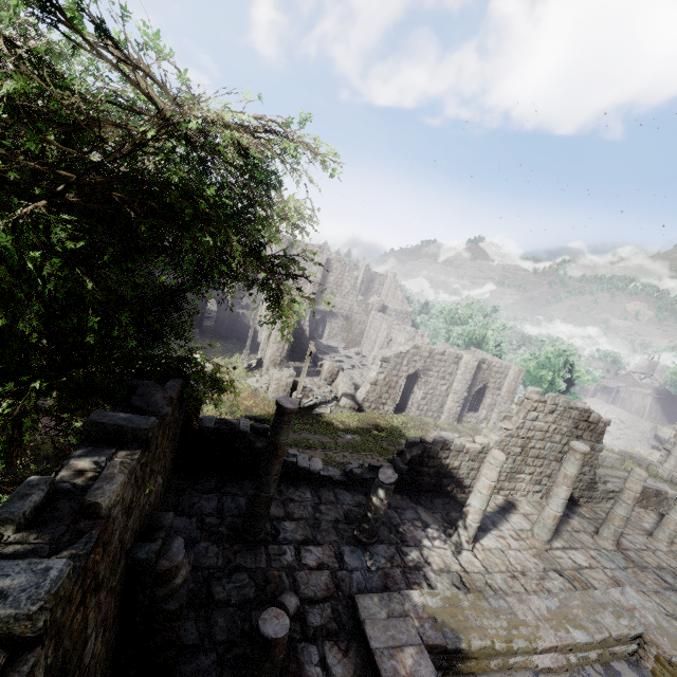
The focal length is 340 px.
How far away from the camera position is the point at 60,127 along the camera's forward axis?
2855 mm

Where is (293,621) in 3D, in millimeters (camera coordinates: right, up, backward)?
(-980, -6168, -7379)

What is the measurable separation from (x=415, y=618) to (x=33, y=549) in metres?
8.10

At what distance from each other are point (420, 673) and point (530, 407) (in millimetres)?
10348

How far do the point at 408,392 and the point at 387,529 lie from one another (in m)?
17.3

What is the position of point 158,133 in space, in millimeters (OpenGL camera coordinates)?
(-1690, 1918, -3172)

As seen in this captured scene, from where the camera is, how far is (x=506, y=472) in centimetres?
1453

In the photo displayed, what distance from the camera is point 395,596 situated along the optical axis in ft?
27.1

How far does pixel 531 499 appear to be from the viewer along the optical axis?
49.8 feet

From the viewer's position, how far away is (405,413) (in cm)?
2761

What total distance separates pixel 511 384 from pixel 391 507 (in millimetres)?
20942

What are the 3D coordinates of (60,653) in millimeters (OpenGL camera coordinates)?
(-2198, -2491, -2680)

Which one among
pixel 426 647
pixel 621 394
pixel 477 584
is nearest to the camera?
pixel 426 647

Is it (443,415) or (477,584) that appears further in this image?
(443,415)

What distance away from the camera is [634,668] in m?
8.81

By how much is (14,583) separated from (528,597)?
11784 mm

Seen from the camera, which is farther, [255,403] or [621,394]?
[621,394]

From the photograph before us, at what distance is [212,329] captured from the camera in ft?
138

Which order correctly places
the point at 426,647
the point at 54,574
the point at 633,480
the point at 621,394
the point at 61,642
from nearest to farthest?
the point at 54,574 < the point at 61,642 < the point at 426,647 < the point at 633,480 < the point at 621,394

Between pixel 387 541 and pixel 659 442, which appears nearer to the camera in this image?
pixel 387 541

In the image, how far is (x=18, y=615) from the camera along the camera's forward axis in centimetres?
214

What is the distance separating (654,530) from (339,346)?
2888 cm

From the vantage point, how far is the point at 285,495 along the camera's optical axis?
11.2 m
